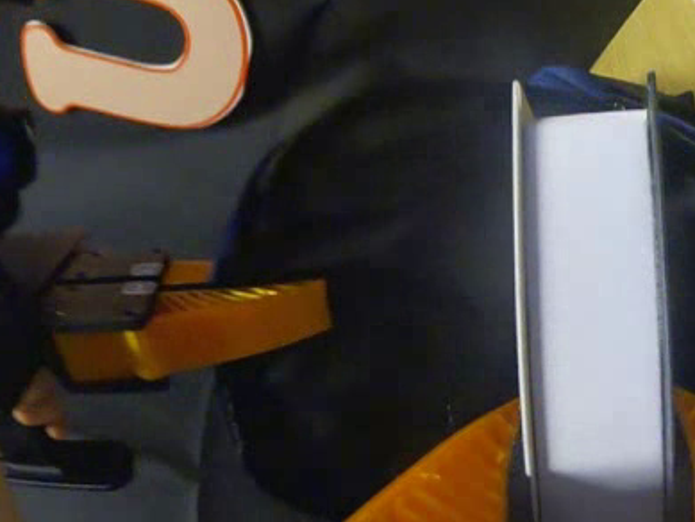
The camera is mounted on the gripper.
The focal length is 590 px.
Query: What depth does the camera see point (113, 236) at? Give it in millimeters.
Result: 739 millimetres.
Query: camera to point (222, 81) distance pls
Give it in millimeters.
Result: 564 millimetres.
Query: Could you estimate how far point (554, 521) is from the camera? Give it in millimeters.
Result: 118 millimetres.
